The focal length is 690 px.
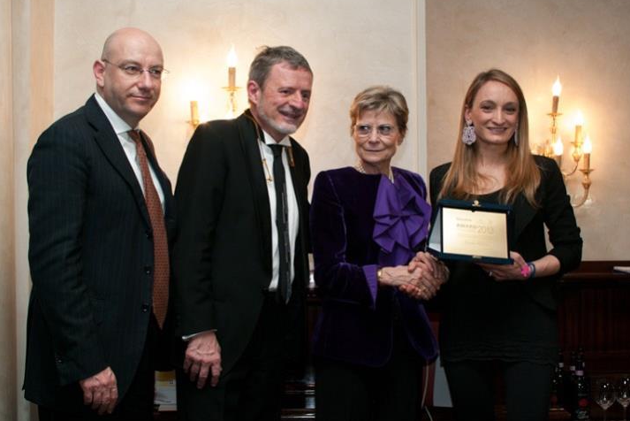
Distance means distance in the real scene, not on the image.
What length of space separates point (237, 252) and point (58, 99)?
1838 mm

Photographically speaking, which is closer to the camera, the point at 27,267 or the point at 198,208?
the point at 198,208

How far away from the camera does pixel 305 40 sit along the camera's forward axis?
3753mm

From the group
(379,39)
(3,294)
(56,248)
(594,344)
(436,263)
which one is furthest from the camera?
(594,344)

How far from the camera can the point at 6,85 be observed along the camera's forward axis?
2.93 m

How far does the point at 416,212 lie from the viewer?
2543 millimetres

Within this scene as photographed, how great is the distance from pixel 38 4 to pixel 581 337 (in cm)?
405

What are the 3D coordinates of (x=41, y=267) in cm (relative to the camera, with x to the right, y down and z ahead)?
(-79, 16, 198)

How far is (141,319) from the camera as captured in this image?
7.01ft

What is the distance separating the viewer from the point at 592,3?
5.47m

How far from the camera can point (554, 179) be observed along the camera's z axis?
246 centimetres

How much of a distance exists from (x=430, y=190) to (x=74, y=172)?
4.28 ft

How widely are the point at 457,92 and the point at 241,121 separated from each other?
10.9 ft

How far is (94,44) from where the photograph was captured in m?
3.61

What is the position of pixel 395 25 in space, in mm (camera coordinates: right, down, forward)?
(437, -1006, 3726)

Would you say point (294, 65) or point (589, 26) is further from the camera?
point (589, 26)

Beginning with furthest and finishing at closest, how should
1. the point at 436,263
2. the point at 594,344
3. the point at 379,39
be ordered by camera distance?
the point at 594,344 → the point at 379,39 → the point at 436,263

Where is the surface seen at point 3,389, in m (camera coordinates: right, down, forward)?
(-1.30, 0.75, 2.87)

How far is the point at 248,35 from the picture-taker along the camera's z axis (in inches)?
148

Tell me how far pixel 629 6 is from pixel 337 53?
305 centimetres

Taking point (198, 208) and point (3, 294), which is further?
point (3, 294)

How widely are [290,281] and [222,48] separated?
184 centimetres

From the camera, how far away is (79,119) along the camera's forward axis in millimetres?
2129
